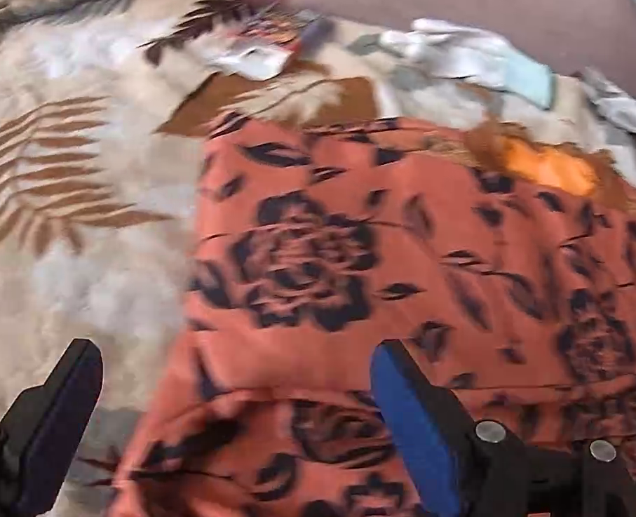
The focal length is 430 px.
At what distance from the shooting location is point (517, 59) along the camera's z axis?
1.168ft

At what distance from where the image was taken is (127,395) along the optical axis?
170 millimetres

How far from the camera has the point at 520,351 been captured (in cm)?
19.2

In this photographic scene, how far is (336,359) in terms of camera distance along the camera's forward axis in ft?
0.574

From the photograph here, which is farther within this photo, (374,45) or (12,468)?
(374,45)

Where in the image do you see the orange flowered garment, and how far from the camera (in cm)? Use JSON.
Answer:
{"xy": [467, 311], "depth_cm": 19.9}

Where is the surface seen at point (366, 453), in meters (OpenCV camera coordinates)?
(0.023, 0.081, 0.167)

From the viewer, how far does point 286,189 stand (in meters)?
0.221

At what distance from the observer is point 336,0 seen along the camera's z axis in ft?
1.244

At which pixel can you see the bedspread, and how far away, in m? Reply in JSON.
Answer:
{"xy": [11, 199], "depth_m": 0.213}

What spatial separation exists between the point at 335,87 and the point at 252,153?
0.126 m

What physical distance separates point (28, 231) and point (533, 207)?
1.004 ft

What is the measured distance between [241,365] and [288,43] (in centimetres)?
27.6

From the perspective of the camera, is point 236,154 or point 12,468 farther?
point 236,154

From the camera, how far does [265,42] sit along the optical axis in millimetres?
331

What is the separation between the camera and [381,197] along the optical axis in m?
0.231

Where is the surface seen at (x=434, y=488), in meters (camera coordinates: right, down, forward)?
(0.025, 0.046, 0.076)

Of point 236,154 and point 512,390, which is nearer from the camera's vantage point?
point 512,390

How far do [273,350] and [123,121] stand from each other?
0.201m
